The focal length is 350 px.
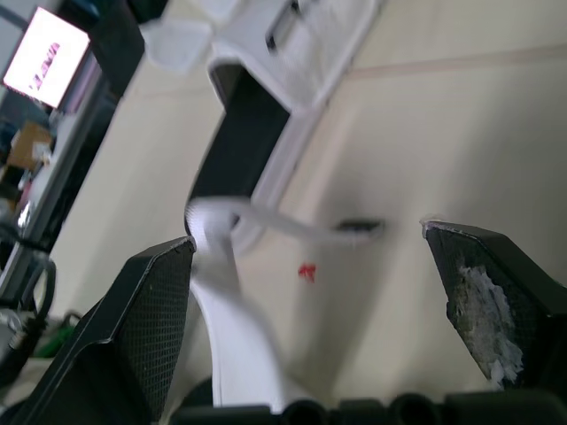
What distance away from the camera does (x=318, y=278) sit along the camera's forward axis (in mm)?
187

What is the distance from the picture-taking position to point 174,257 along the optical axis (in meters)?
0.09

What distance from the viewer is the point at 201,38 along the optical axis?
10.99 inches

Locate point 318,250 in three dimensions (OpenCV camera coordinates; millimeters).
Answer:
(18, 21, 194)

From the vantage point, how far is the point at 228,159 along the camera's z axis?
0.25m

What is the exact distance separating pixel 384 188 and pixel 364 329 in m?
0.07

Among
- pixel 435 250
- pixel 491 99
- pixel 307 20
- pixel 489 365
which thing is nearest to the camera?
pixel 489 365

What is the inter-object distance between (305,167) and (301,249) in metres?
0.06

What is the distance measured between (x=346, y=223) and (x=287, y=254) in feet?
0.14

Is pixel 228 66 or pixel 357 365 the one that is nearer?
pixel 357 365

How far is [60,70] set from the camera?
1.28 metres

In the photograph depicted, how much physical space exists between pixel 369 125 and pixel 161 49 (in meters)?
0.21

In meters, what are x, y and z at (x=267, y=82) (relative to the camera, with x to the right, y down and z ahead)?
(-0.011, -0.080, 0.211)

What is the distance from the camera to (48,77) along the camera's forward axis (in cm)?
126.7

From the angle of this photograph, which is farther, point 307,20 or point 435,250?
point 307,20

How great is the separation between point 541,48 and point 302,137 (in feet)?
0.43

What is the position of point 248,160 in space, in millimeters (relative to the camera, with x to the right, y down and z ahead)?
(-25, -35, 233)

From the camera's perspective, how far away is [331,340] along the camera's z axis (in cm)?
16.8

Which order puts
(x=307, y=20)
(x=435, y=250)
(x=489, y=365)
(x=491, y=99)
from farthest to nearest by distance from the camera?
(x=307, y=20), (x=491, y=99), (x=435, y=250), (x=489, y=365)

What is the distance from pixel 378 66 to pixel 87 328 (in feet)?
0.68

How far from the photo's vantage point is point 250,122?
24.7cm

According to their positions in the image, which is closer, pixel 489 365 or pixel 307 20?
pixel 489 365

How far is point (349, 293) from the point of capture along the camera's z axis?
6.71 inches
